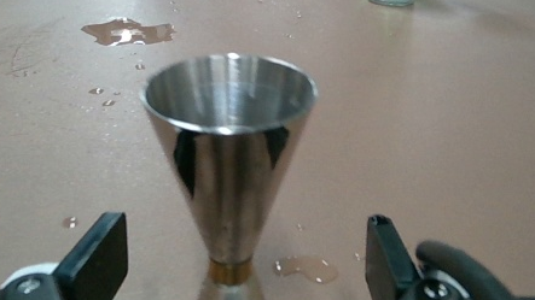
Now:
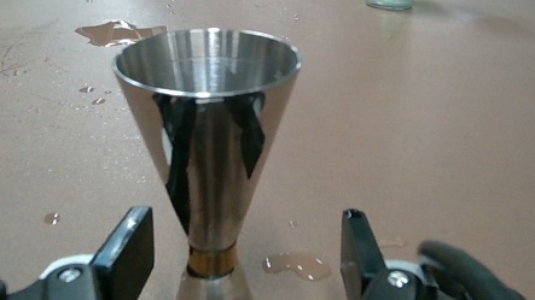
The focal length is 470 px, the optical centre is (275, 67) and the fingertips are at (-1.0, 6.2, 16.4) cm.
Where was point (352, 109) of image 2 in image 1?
[355, 109]
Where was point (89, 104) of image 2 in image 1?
[100, 106]
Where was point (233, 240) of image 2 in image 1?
[251, 252]
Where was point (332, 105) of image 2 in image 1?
[336, 105]
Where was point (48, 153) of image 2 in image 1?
[63, 156]
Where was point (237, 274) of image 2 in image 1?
[253, 282]
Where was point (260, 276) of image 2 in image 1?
[271, 279]
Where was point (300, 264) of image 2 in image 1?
[308, 266]
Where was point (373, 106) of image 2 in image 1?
[376, 106]
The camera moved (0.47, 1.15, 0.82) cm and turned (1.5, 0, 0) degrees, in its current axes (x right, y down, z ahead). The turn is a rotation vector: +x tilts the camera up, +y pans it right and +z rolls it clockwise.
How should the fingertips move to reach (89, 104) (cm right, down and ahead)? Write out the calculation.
In image 1: (100, 106)
Lens distortion: small
Corrected for the turn = (100, 106) rotated by (-1.5, 0, 0) degrees = (100, 118)
Parallax in y = 118 - 104 = 14 px
Pixels from centre = 118 - 67 = 51 px
Depth = (focal length * move down - pixels from centre * move ahead) / parallax = (470 * 1.15 - 51 * 0.82) / 14 = (540.5 - 41.82) / 14 = 498.68 / 14 = 35.6 cm
Right of the camera = (x - centre x) * depth / focal length = (89 - 275) * 35.6 / 470 = -14.1 cm
Down from the camera = (y - centre y) * depth / focal length = (104 - 67) * 35.6 / 470 = 2.8 cm
Offset = (right, down, depth) - fingertips = (-14.1, 2.8, 35.6) - (-1.0, 6.2, 16.4) = (-13.1, -3.4, 19.2) cm
Between the fingers? no
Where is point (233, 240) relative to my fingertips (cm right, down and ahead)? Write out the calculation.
In image 1: (251, 252)
Lens distortion: small
Corrected for the turn = (251, 252) rotated by (-1.5, 0, 0) degrees = (251, 266)
Parallax in y = 266 - 240 = 26 px
Pixels from centre = 266 - 67 = 199 px
Depth = (focal length * move down - pixels from centre * move ahead) / parallax = (470 * 1.15 - 199 * 0.82) / 26 = (540.5 - 163.18) / 26 = 377.32 / 26 = 14.5 cm
Right of the camera = (x - centre x) * depth / focal length = (233 - 275) * 14.5 / 470 = -1.3 cm
Down from the camera = (y - centre y) * depth / focal length = (240 - 67) * 14.5 / 470 = 5.3 cm
Offset = (right, down, depth) - fingertips = (-1.3, 5.3, 14.5) - (-1.0, 6.2, 16.4) = (-0.3, -0.9, -1.9) cm
Between the fingers? maybe
